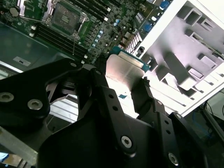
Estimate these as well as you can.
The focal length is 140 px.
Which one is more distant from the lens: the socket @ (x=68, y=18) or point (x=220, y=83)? point (x=220, y=83)
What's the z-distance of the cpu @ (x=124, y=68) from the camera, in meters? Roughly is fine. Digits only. 0.14
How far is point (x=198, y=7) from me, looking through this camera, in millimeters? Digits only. 336
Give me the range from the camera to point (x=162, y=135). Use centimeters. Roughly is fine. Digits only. 8
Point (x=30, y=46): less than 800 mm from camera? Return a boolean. true
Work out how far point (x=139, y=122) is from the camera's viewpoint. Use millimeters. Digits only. 87
